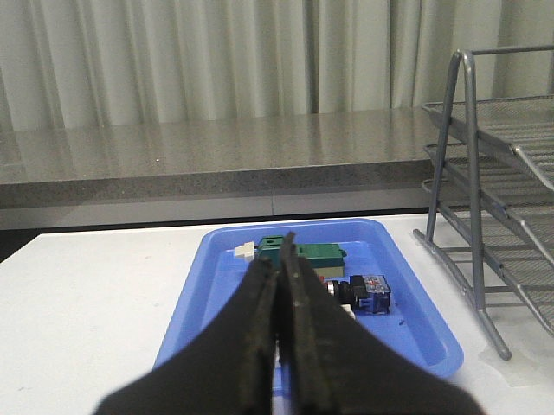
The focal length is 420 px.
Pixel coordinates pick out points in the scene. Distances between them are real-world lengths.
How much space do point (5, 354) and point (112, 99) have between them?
983 mm

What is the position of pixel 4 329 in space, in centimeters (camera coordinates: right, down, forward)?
(-31.1, 16.2, 48.7)

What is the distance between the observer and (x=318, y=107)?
1316mm

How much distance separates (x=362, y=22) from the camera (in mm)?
1222

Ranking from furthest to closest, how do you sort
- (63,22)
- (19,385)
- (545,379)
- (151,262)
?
(63,22) → (151,262) → (19,385) → (545,379)

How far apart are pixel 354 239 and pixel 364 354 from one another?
1.860 ft

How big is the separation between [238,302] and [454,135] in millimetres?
469

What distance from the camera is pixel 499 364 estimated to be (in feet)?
1.252

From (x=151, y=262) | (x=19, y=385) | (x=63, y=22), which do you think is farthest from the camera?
(x=63, y=22)

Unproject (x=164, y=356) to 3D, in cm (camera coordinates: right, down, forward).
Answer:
(-10.0, 14.8, 37.6)

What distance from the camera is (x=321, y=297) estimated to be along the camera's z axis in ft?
0.307

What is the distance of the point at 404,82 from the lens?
128.1 cm

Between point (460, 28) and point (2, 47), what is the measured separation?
1336 millimetres

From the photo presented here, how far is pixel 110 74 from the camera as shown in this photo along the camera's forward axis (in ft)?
4.177

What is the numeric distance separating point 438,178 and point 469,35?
902mm

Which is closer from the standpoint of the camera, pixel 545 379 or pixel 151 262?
pixel 545 379

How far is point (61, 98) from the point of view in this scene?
4.219ft

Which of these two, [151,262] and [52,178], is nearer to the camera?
[151,262]

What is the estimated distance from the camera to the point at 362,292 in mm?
453

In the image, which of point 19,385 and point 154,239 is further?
point 154,239

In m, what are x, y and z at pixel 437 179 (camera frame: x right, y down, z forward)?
(0.205, -0.011, 0.547)

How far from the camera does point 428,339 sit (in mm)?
391

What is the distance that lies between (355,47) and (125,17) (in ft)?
2.218
